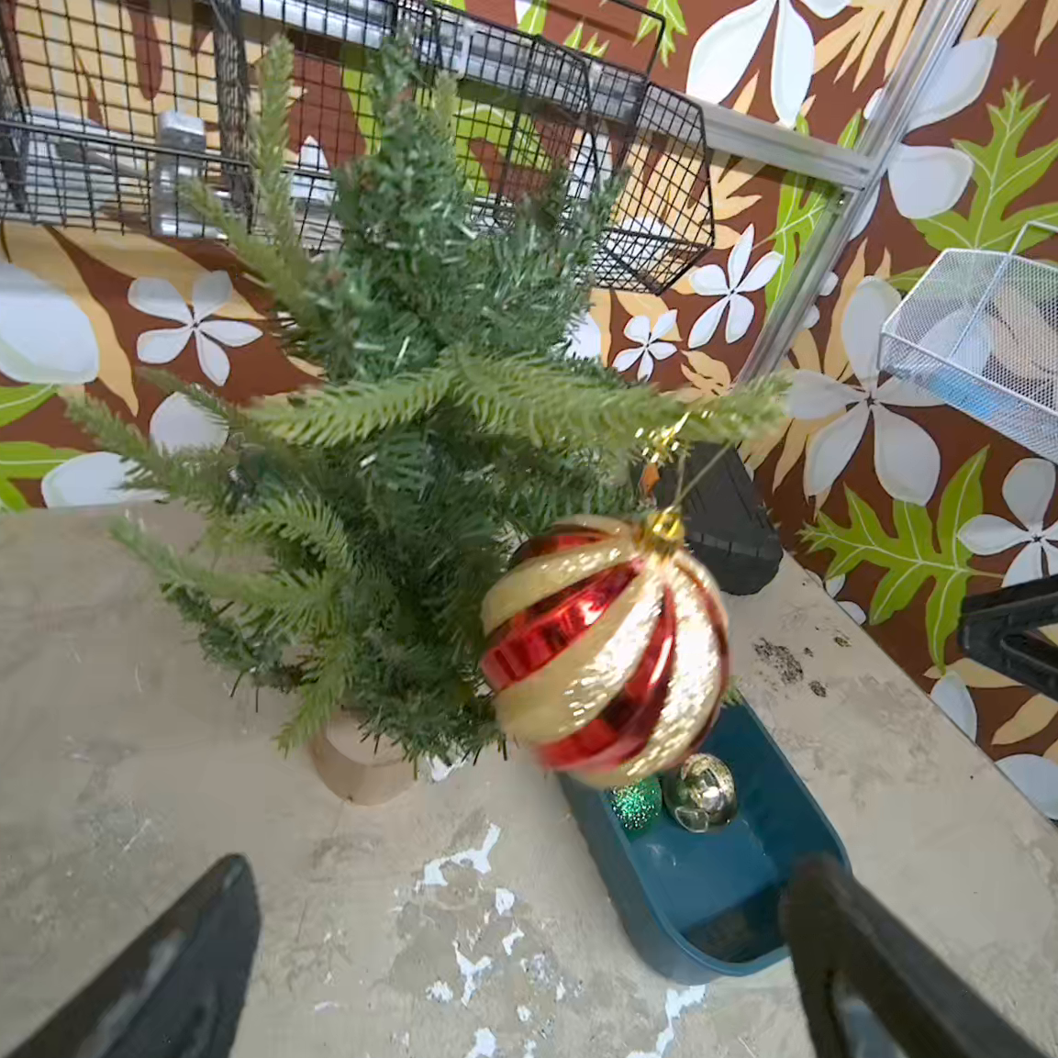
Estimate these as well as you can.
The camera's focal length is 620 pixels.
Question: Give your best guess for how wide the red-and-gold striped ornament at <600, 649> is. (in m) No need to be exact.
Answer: 0.07 m

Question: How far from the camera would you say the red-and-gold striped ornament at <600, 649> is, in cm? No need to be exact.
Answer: 16 cm

